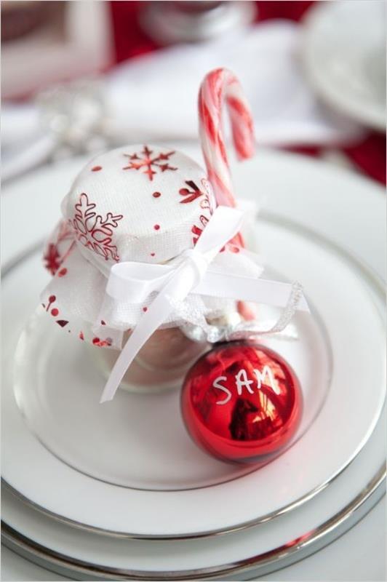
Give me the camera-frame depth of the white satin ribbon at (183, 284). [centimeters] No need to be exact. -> 48
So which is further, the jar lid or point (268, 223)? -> point (268, 223)
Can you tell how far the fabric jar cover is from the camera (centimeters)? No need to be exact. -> 48
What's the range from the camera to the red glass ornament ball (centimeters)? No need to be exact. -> 49
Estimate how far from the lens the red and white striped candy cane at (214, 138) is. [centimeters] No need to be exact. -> 51
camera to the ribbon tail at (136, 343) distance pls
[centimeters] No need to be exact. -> 49
